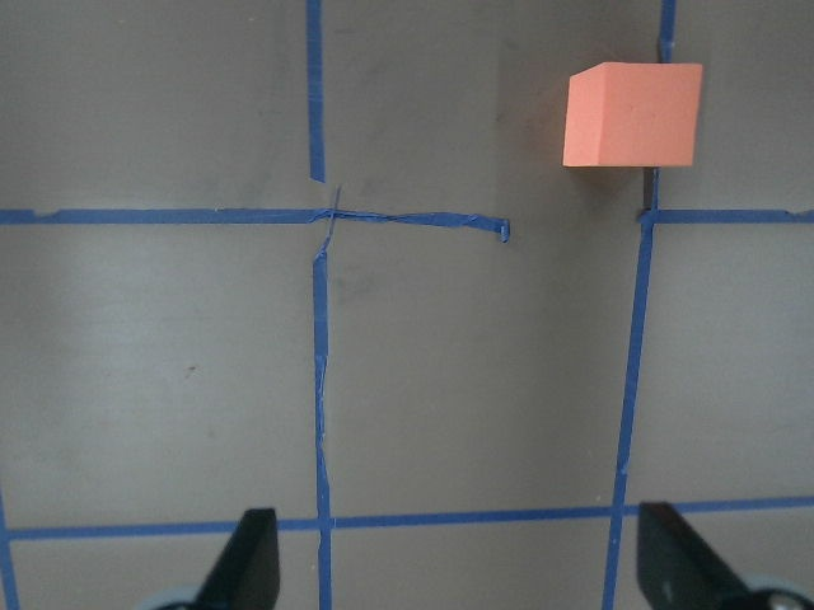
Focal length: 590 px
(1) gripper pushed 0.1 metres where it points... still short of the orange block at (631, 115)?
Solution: yes
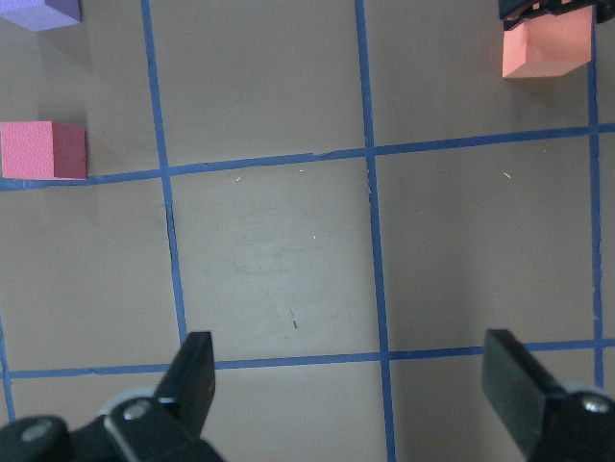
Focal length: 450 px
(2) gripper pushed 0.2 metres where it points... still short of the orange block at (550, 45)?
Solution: yes
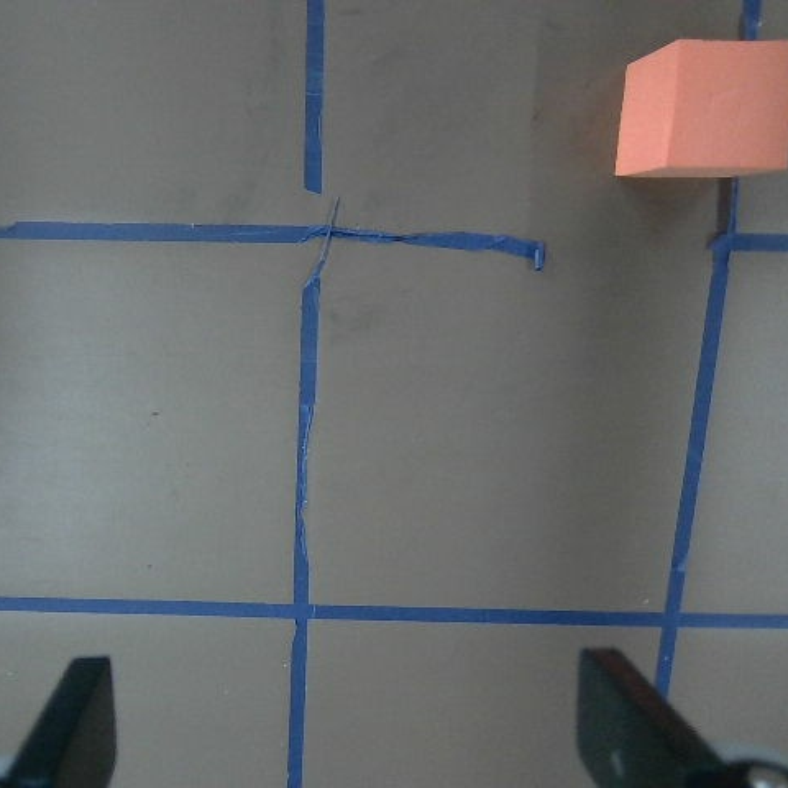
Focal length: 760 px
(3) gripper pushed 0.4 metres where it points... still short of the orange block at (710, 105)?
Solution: no
